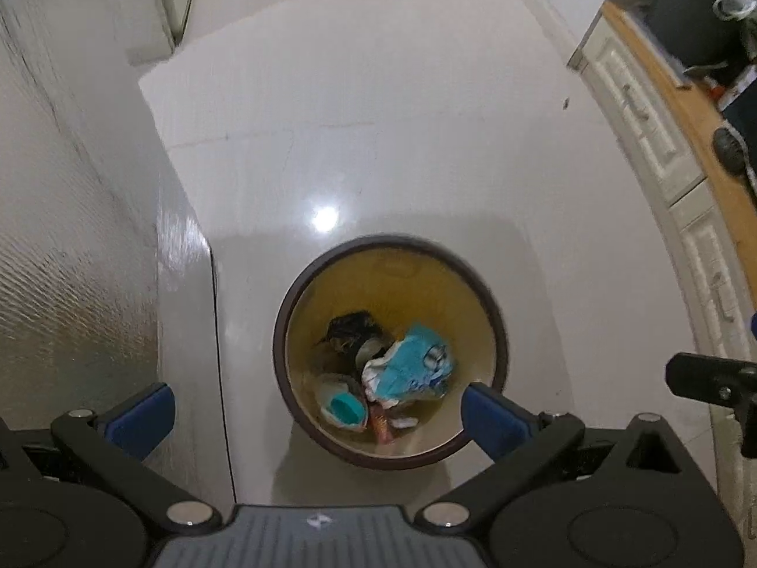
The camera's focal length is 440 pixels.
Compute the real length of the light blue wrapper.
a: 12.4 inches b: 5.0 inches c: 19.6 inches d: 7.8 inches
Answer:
b
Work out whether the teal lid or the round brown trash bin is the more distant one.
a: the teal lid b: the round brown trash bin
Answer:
a
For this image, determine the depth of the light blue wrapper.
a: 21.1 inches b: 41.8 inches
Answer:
a
